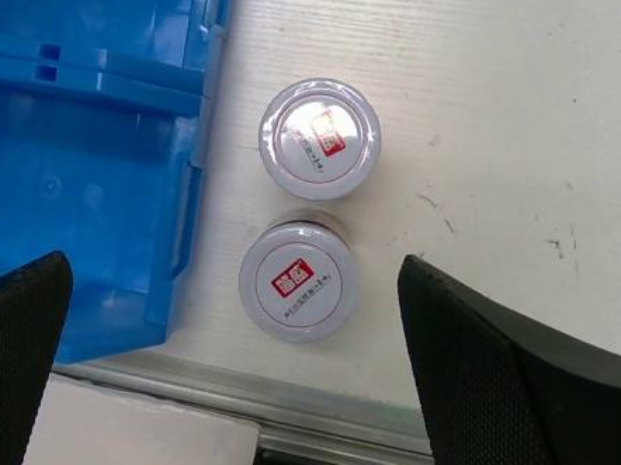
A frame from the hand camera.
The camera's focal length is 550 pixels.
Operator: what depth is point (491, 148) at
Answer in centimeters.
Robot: 36.1 cm.
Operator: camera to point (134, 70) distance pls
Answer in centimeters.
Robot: 26.7 cm.
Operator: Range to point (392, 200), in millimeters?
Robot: 368 mm.
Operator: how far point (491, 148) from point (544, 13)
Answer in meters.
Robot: 0.089 m.
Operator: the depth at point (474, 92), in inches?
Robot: 14.1 in.
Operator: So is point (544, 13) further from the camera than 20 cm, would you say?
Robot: Yes.
